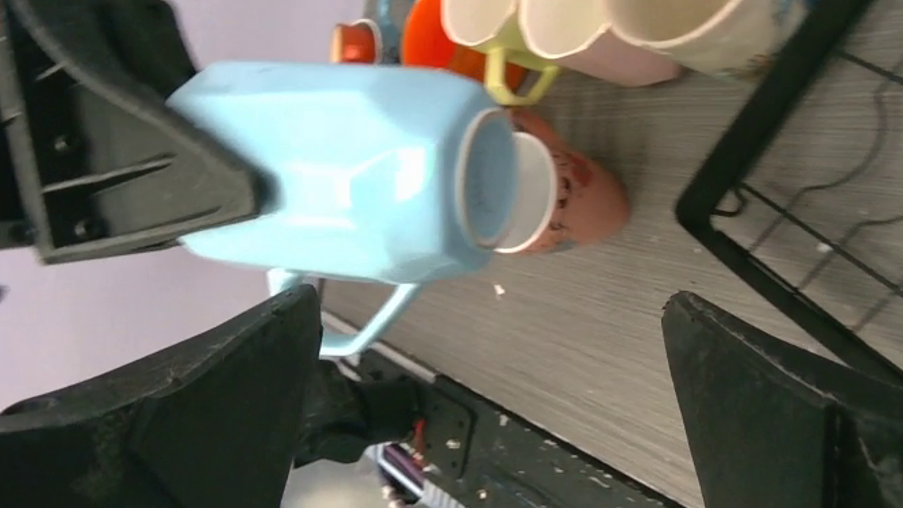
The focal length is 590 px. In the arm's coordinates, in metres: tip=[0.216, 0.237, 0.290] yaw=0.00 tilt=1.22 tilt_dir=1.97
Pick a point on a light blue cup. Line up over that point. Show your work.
Light blue cup: at (375, 140)
Where the gripper would land: (841, 319)
Offset right in the image ≈ -0.029 m
Offset up in the image ≈ 0.046 m
Image right, in the arm's axes = (cos(yaw), sin(yaw)) = (cos(0.00), sin(0.00)) = (1.000, 0.000)
Image up, in the arm's axes = (-sin(yaw), cos(yaw)) = (0.000, 1.000)
Move = offset right × image right + offset up × image up = -0.029 × (1.000, 0.000) + 0.046 × (0.000, 1.000) = (-0.029, 0.046) m
Target = tip + move = (0.216, 0.237) + (-0.029, 0.046) = (0.187, 0.283) m
Distance to move = √((-0.029)² + 0.046²) = 0.054 m
Lined up before moving (within 0.02 m)? 0.054 ≥ 0.02, so no
